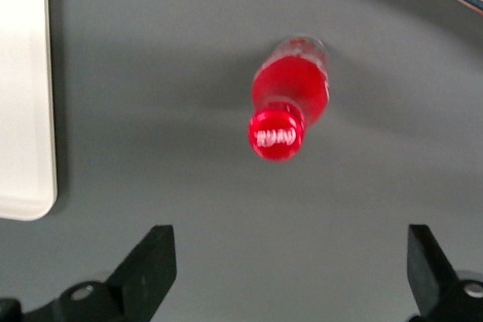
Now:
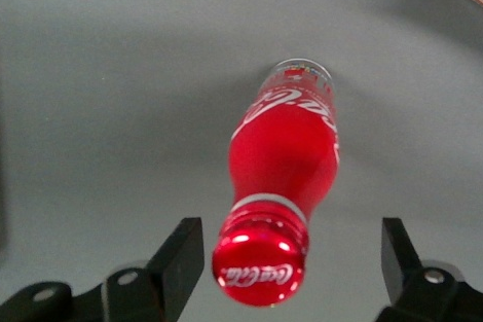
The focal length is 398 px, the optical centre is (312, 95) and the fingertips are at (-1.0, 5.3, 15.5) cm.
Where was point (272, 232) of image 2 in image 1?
[284, 112]
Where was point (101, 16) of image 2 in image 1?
[148, 3]
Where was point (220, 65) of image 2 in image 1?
[240, 40]
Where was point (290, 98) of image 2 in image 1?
[294, 53]
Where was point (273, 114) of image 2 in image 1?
[283, 60]
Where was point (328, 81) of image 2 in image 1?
[323, 50]
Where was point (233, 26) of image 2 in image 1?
[250, 9]
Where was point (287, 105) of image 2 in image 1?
[292, 56]
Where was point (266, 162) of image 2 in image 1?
[279, 82]
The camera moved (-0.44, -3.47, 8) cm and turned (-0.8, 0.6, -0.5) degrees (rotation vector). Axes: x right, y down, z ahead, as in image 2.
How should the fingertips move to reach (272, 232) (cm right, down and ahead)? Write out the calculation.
In image 1: (284, 112)
Lens distortion: small
Without the rotation = (284, 112) rotated by (0.8, -0.6, 0.5) degrees = (280, 106)
Parallax in y = 106 − 232 = -126 px
Pixels from centre = 106 − 95 = 11 px
Depth = (focal length × move down − pixels from centre × move ahead) / parallax = (398 × (-3.47) − 11 × 8) / (-126) = (-1381.06 − 88) / (-126) = -1469.06 / (-126) = 11.7 cm
Right of the camera = (x − centre x) × depth / focal length = (272 − 312) × 11.7 / 398 = -1.2 cm
Down from the camera = (y − centre y) × depth / focal length = (232 − 95) × 11.7 / 398 = 4.0 cm
From the fingertips = (right, down, depth) − fingertips = (-1.2, 4.0, 11.7) − (-1.0, 5.3, 15.5) = (-0.2, -1.3, -3.8) cm
Between the fingers? maybe
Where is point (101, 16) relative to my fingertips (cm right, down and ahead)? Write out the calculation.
In image 1: (148, 3)
Lens distortion: small
Without the rotation = (148, 3) rotated by (0.8, -0.6, 0.5) degrees = (143, -5)
Parallax in x = 143 − 101 = 42 px
Pixels from centre = 143 − 312 = -169 px
Depth = (focal length × move right − pixels from centre × move ahead) / parallax = (398 × (-0.44) − (-169) × 8) / 42 = (-175.12 − (-1352)) / 42 = 1176.88 / 42 = 28.0 cm
Right of the camera ≈ -15.0 cm
Down from the camera ≈ -5.6 cm
From the fingertips = (right, down, depth) − fingertips = (-15.0, -5.6, 28.0) − (-1.0, 5.3, 15.5) = (-14.0, -10.9, 12.5) cm
Between the fingers? no
